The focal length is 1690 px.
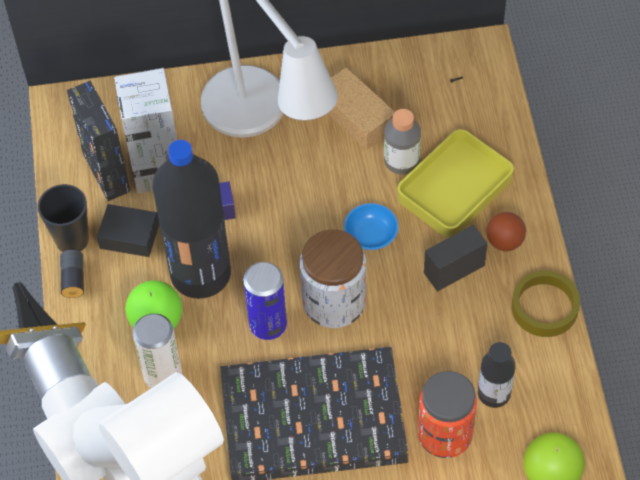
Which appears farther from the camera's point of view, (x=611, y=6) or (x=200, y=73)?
(x=611, y=6)

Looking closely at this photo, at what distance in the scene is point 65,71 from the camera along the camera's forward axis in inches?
104.98

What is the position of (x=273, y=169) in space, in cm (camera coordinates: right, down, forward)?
(-6.9, -10.5, 250.3)

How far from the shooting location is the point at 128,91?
2346mm

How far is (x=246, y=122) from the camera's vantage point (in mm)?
2526

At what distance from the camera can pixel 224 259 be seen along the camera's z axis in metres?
2.35

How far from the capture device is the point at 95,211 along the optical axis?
2472mm

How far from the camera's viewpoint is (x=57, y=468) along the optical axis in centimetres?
208.5

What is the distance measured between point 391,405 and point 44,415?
110.6 cm

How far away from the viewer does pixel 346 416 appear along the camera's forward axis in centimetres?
226.0

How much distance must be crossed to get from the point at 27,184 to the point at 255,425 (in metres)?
1.35

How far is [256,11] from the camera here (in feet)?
8.56

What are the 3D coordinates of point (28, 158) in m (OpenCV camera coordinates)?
(-0.602, -0.168, 3.484)

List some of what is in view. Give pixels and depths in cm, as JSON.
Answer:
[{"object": "box", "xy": [128, 230], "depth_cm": 241.4}]

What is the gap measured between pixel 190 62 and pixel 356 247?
0.57 metres

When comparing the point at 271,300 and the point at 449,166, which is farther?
the point at 449,166

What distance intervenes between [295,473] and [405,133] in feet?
1.71

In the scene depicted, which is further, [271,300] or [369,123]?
[369,123]
